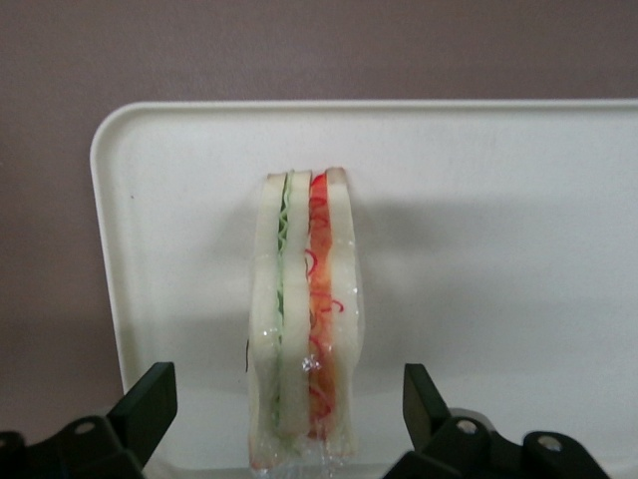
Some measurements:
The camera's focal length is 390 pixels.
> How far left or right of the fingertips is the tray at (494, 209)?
right by 120 millimetres
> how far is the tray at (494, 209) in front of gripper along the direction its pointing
86 millimetres
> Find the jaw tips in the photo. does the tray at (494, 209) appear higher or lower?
higher
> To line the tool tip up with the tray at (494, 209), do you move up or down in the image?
up
